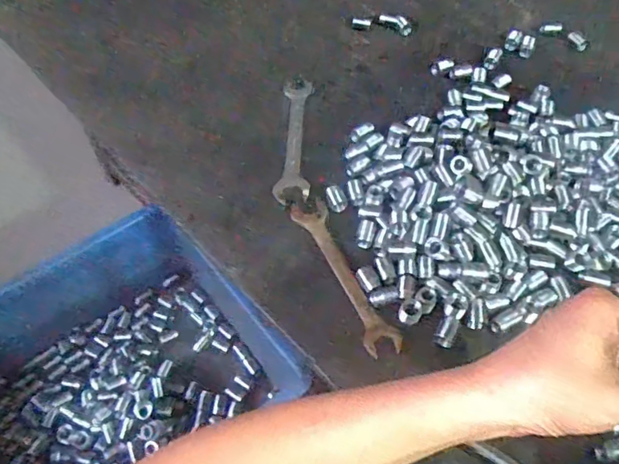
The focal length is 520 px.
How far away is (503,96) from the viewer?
0.616m

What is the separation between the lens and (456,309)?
18.05 inches

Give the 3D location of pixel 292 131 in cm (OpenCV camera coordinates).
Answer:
(-1.9, -11.5, 58.7)

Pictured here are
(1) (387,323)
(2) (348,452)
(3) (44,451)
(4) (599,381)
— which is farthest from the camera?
(3) (44,451)

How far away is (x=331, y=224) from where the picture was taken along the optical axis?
1.688 feet

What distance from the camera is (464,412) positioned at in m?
0.273

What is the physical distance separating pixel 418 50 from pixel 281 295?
1.244 feet

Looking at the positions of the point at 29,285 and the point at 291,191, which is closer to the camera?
the point at 291,191

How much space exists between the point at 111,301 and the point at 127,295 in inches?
0.81

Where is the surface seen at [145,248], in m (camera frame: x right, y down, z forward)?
(-0.220, 0.022, 0.690)

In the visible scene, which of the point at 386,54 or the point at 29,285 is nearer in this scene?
the point at 29,285

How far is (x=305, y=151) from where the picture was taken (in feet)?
1.869

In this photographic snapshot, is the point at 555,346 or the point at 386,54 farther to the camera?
the point at 386,54

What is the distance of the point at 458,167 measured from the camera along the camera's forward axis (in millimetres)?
501

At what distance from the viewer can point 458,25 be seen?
0.732 metres

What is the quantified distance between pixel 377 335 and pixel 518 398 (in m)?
0.195

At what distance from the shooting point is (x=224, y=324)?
68.2cm

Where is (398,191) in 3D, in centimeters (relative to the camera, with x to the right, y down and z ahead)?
(8.9, -4.0, 51.5)

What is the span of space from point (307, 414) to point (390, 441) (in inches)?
1.90

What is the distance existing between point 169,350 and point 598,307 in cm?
52.1

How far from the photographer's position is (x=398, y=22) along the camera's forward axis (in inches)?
28.02

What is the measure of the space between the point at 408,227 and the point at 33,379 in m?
0.511

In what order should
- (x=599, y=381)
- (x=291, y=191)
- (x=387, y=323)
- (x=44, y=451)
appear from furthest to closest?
(x=44, y=451) > (x=291, y=191) > (x=387, y=323) > (x=599, y=381)
